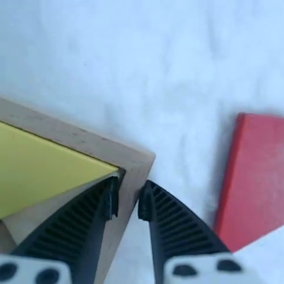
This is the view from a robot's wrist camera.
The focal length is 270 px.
Given pixel (x=260, y=69) and pixel (x=12, y=262), the farther one from the lens is pixel (x=260, y=69).
Relative to the camera, the tray located at (x=60, y=135) sits at a depth of 12 cm.
The distance separating pixel (x=260, y=69) and the tray located at (x=60, y=135) is roughly 9 cm.
Looking through the camera, pixel (x=219, y=46) is about 11 cm away.
